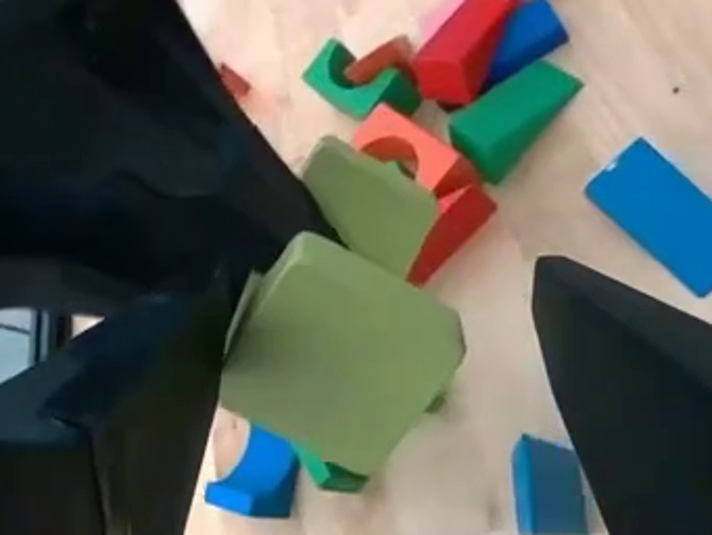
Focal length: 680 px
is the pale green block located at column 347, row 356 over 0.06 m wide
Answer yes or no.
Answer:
No.
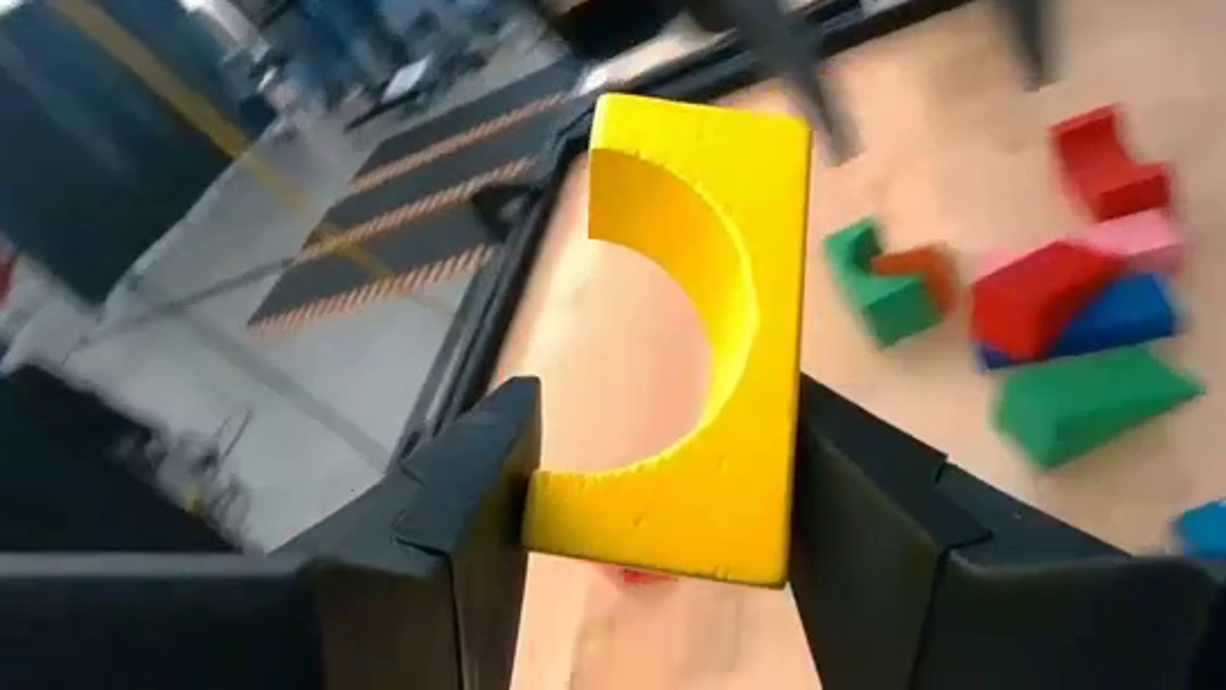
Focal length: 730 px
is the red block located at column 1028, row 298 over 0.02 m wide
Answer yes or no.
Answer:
Yes.
